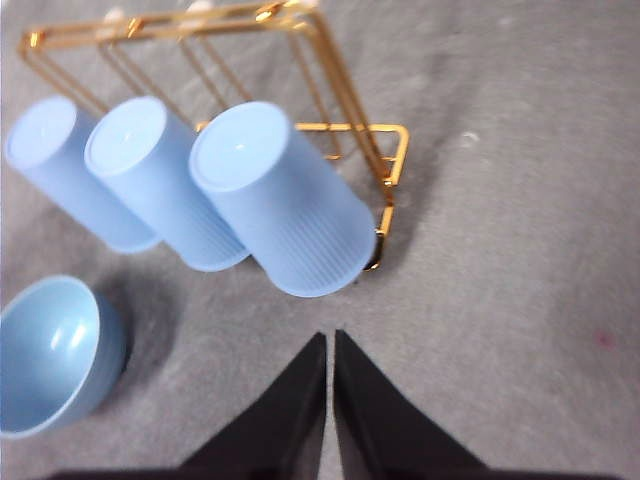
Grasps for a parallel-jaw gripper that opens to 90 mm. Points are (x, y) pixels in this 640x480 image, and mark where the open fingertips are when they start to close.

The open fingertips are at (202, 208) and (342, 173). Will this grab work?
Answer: Yes

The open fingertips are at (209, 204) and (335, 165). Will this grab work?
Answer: Yes

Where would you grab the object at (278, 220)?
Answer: [[217, 240], [332, 139]]

